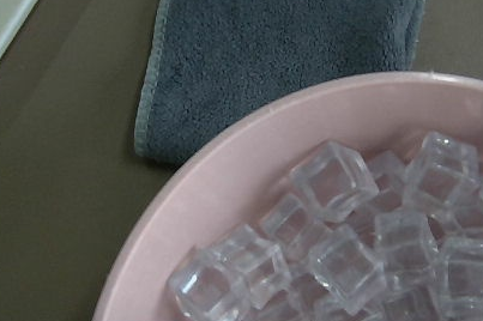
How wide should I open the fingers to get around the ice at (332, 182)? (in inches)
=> Around 1.1 in
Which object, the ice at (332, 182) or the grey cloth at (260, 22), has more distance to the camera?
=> The grey cloth
